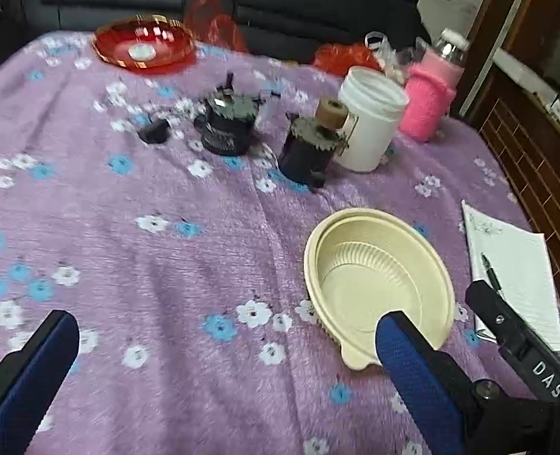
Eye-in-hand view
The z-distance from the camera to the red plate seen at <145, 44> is twenty inches.
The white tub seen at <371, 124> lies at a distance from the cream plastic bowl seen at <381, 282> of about seven inches.
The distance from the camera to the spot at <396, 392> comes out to ten inches.
